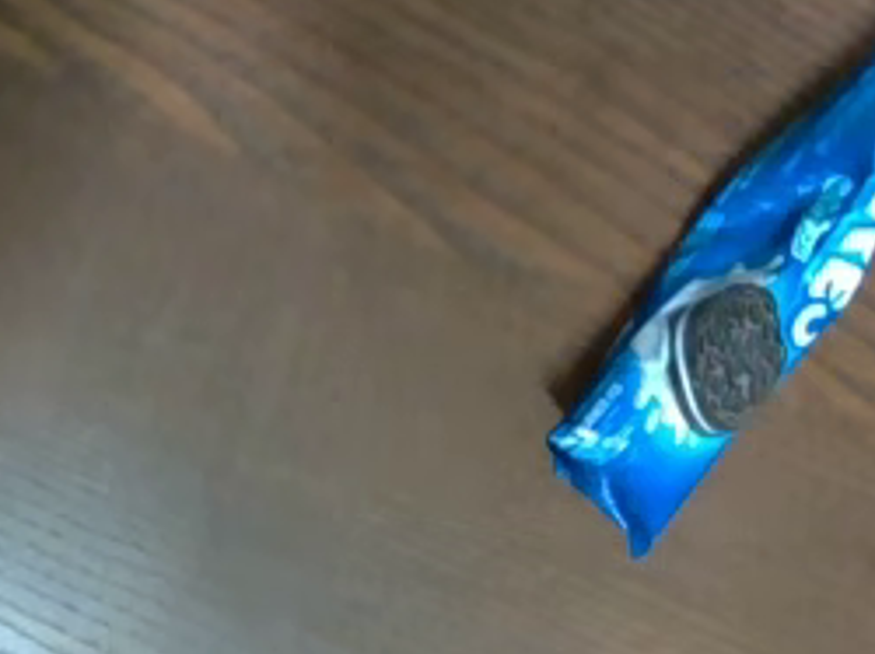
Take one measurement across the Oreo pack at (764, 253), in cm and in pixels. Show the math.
Actual size ≈ 5.4 cm
Edge pixels: (711, 202), (835, 320)
Apparent size = sqrt((835 - 711)^2 + (320 - 202)^2) = 171 px
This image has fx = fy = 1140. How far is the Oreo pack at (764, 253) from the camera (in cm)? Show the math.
Distance = focal length * actual size / apparent size = 1140 * 5.4 / 171 = 36.0 cm
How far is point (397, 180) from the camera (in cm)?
36.4
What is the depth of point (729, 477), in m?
0.39
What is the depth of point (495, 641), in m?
0.38
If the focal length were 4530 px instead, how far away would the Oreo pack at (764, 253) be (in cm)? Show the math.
Distance = focal length * actual size / apparent size = 4530 * 5.4 / 171 = 143.1 cm
